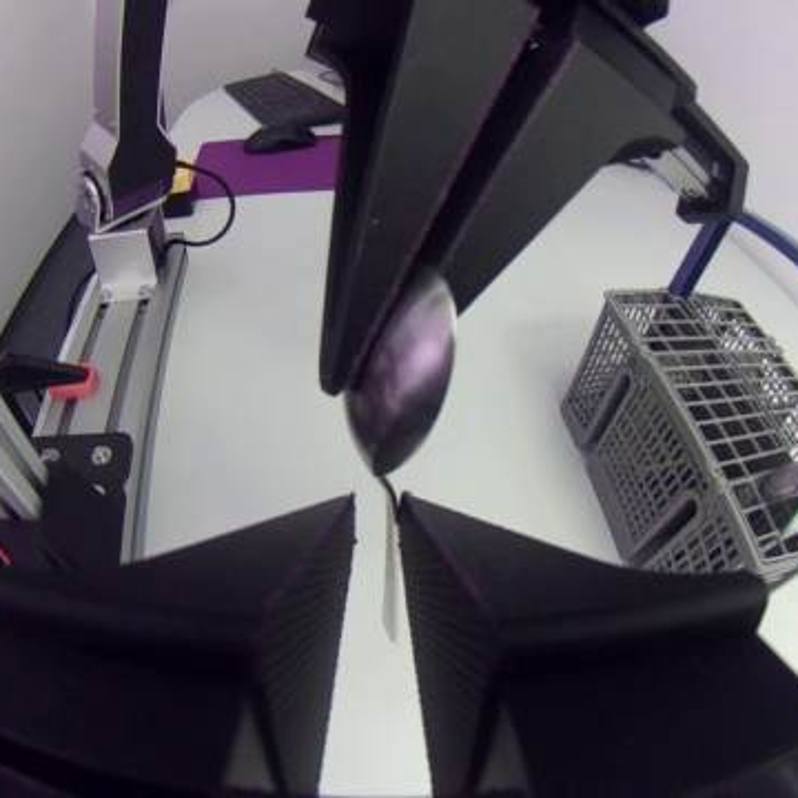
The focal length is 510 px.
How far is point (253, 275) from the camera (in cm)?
51.1
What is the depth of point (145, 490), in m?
0.313
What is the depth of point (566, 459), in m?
0.370
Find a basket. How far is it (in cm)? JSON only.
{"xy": [714, 433], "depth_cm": 24.4}
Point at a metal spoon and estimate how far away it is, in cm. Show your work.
Location: (404, 382)
Edge pixels: (362, 456), (454, 299)
Apparent size = sqrt((454 - 362)**2 + (456 - 299)**2) = 182 px
Real size ~ 3.1 cm
Depth = focal length * real size / apparent size = 510 * 3.1 / 182 = 8.7 cm
